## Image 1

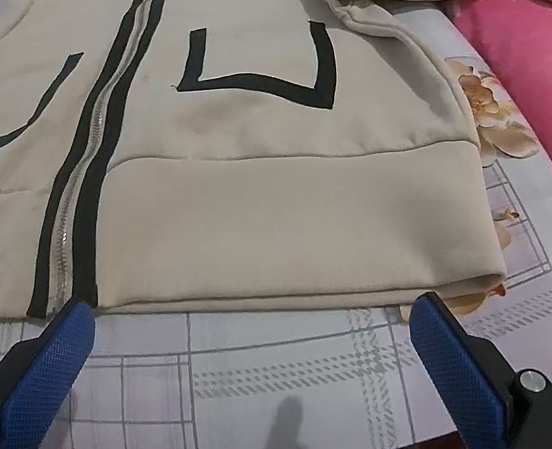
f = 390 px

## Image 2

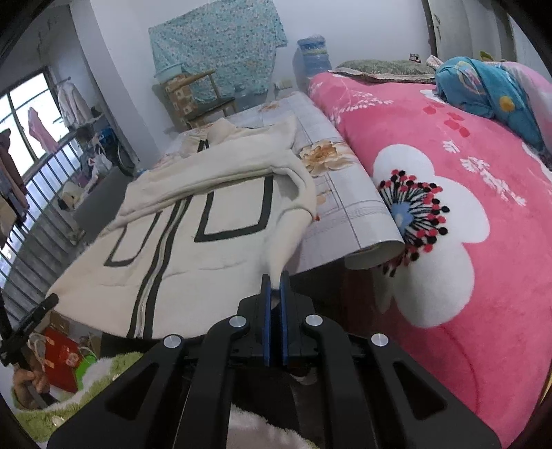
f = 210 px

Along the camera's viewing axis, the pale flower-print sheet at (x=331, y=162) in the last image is 31.1 centimetres out.
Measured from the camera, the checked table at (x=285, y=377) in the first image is 17.7 centimetres away.
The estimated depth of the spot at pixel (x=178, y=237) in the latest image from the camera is 30.9 centimetres.
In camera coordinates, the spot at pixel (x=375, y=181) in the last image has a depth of 27.1 centimetres.
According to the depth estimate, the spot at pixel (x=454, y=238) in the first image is 19.1 centimetres from the camera.
